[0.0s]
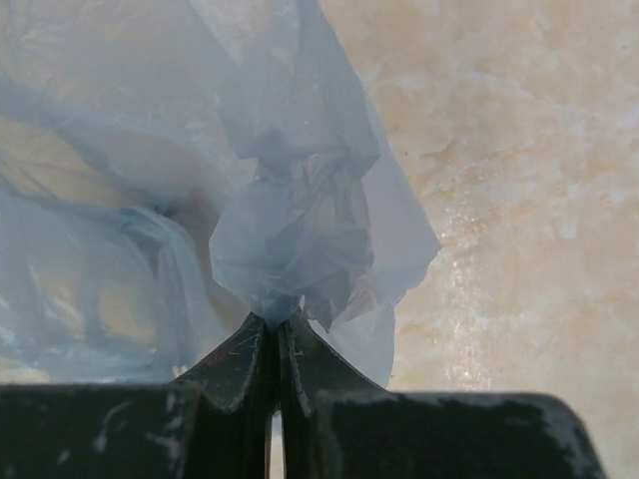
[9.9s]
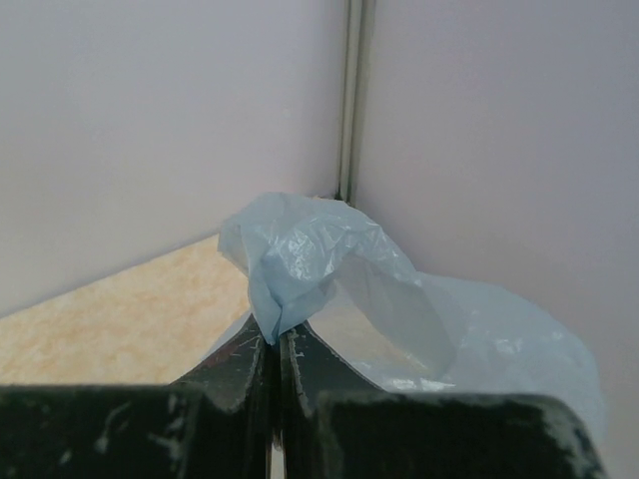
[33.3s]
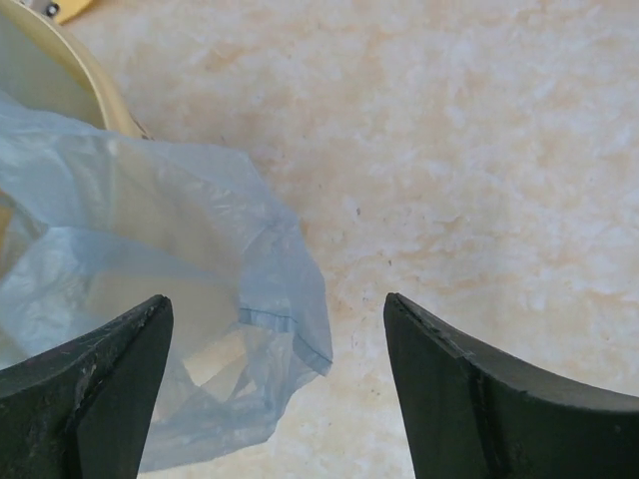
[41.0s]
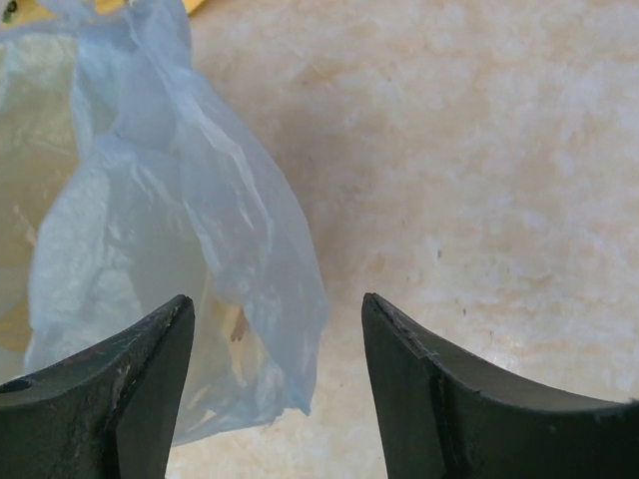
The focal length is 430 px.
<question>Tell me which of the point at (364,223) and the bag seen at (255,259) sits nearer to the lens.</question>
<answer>The bag seen at (255,259)</answer>
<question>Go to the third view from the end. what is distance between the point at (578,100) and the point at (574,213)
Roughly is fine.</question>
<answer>11 centimeters</answer>
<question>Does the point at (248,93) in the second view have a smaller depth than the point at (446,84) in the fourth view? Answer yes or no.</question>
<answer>No</answer>
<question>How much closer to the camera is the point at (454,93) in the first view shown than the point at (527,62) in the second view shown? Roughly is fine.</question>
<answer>9 centimeters</answer>
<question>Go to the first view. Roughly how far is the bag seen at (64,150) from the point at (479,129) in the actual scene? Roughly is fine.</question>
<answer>31 centimeters</answer>
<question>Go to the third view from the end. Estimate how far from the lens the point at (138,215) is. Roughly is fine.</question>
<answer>69 centimeters</answer>
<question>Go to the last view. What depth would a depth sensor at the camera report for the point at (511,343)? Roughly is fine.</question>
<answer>39 centimeters</answer>
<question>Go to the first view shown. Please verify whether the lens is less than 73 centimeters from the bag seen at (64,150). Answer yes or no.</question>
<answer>Yes</answer>
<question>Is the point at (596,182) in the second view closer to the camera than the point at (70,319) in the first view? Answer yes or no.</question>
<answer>No</answer>
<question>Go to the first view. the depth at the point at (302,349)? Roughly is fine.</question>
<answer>9 centimeters</answer>
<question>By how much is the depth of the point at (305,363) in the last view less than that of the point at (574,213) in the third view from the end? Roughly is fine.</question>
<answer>21 centimeters</answer>
